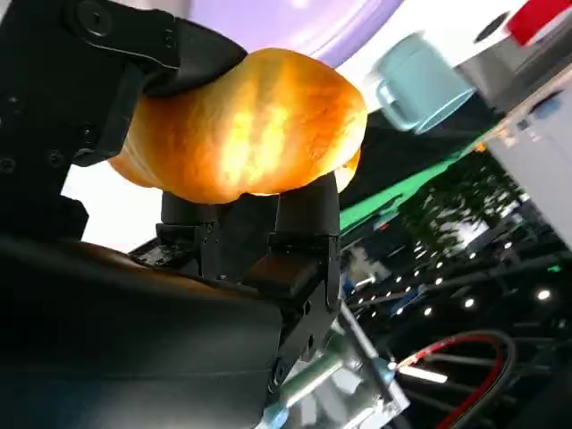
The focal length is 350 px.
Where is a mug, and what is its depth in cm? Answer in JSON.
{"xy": [425, 88], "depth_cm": 40.4}
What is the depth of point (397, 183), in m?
0.908
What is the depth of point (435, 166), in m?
0.970
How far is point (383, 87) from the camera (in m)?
0.435
